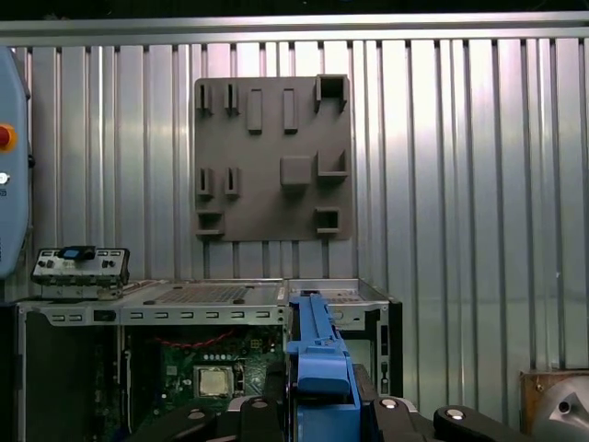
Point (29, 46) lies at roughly 19.3 inches from the camera.
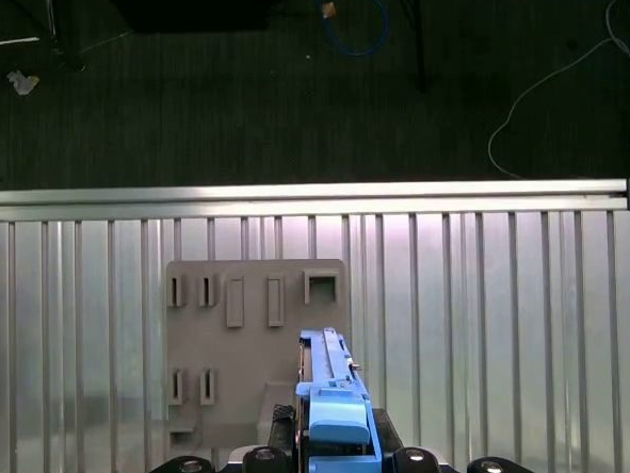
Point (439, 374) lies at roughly 19.7 inches from the camera.
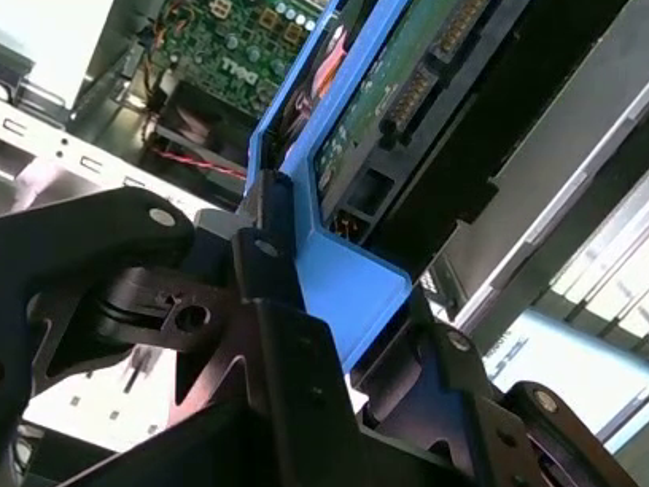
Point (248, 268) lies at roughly 4.3 inches from the camera.
